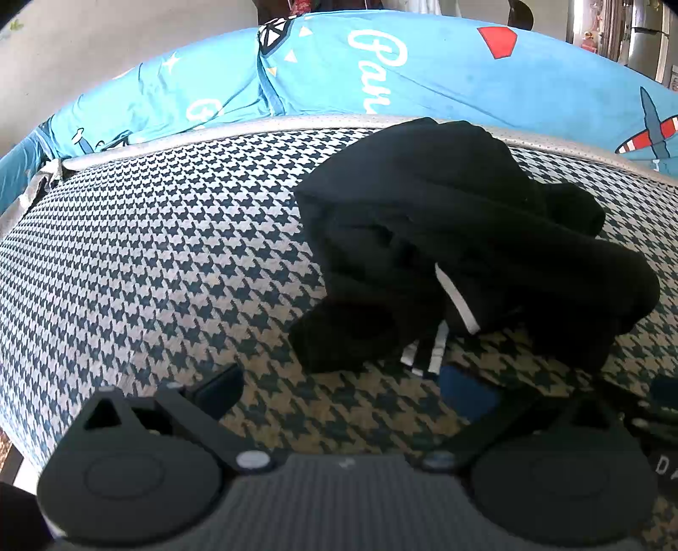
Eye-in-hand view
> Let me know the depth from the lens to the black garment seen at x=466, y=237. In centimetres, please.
16.0 cm.
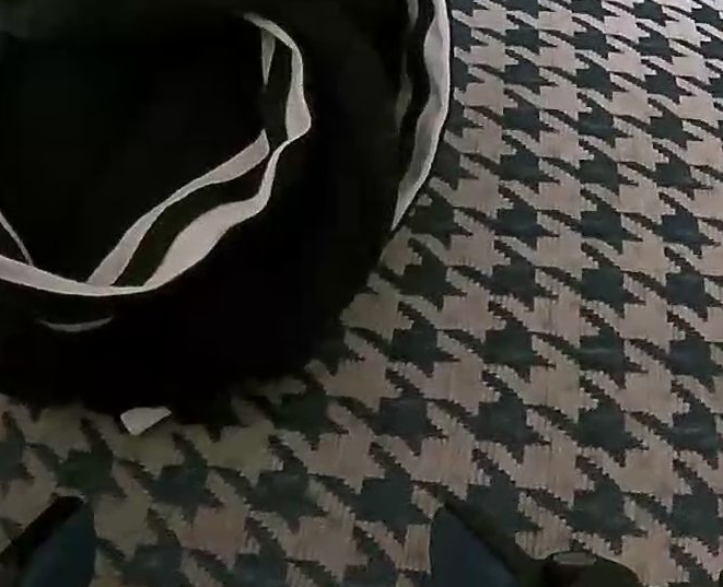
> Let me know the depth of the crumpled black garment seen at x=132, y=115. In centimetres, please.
18.7 cm.
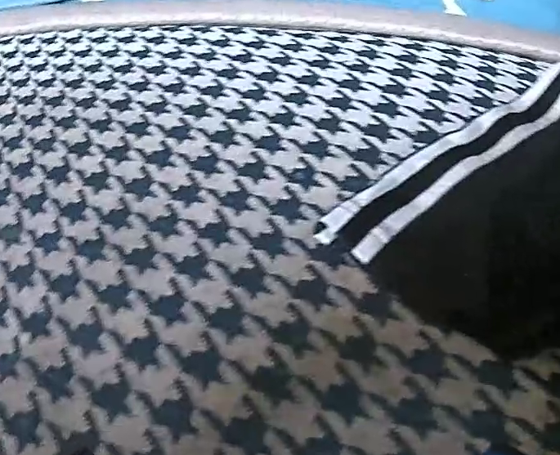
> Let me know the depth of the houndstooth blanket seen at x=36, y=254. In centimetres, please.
25.9 cm.
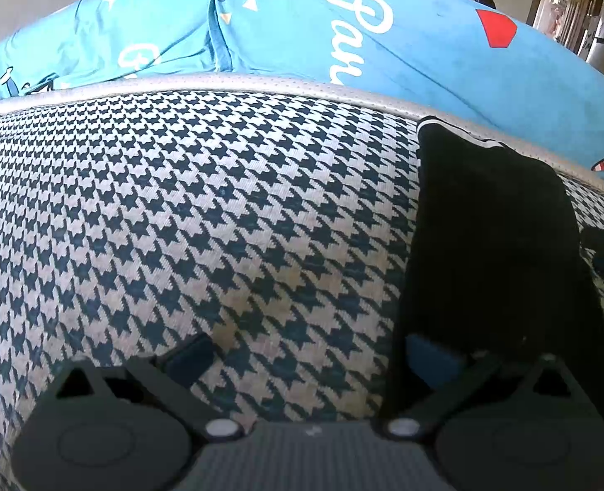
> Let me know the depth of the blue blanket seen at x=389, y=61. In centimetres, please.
31.2 cm.
